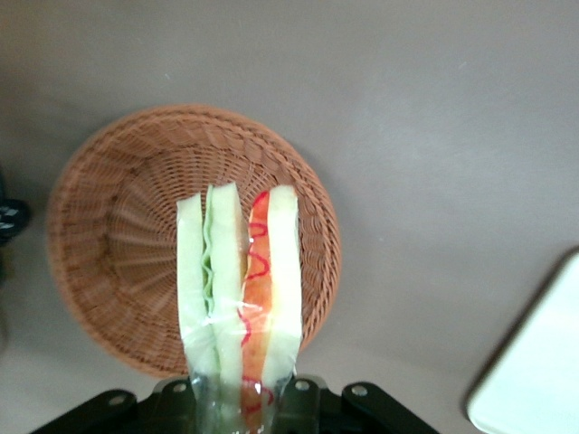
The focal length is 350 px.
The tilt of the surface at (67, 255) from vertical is 35 degrees.
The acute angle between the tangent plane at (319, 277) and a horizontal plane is 63 degrees.
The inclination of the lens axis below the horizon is 77 degrees.
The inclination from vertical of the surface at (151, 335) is 36 degrees.
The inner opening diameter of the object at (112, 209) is 26 cm.
